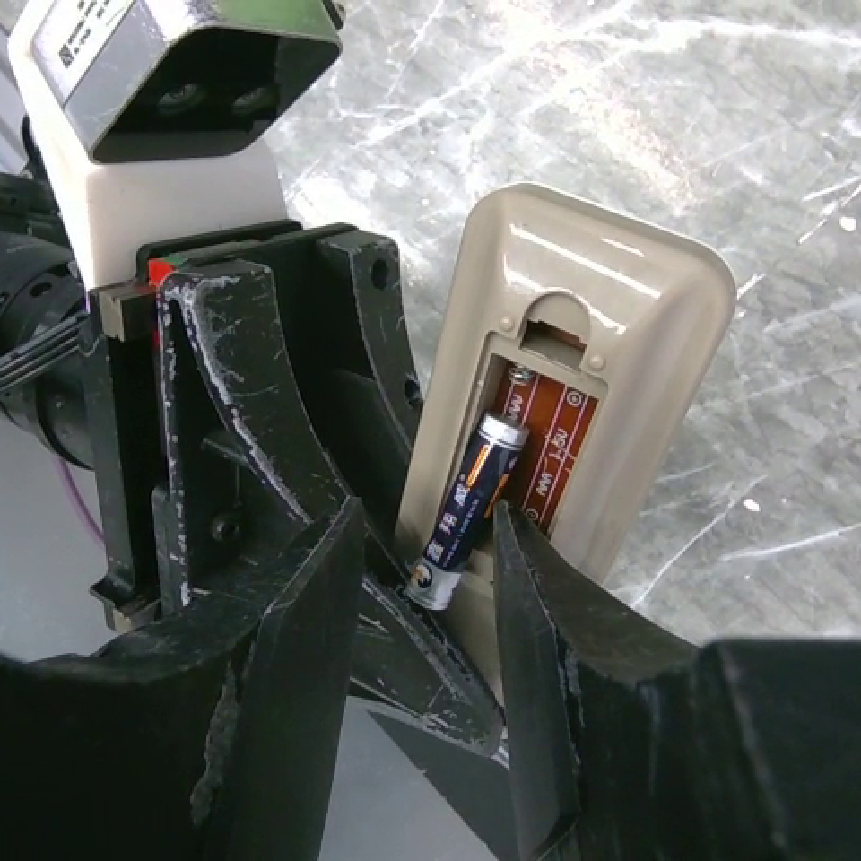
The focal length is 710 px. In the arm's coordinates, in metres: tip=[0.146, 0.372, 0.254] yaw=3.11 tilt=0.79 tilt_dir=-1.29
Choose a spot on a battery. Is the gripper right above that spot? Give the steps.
Battery: pixel (497, 440)
Spot straight below the gripper: (434, 507)
Error right in the picture ≈ 0.016 m
Error up in the picture ≈ 0.015 m
Picture right, in the arm's axes = (cos(yaw), sin(yaw)) = (cos(3.11), sin(3.11)) = (-1.000, 0.032)
Picture up, in the arm's axes = (-sin(yaw), cos(yaw)) = (-0.032, -1.000)
Move = error right × picture right + error up × picture up = 0.016 × (-1.000, 0.032) + 0.015 × (-0.032, -1.000) = (-0.016, -0.014) m
Target = tip + move = (0.146, 0.372) + (-0.016, -0.014) = (0.130, 0.358) m
Length of the move = √((-0.016)² + (-0.014)²) = 0.021 m
Lined up (within 0.02 m)? 0.021 ≥ 0.02, so no
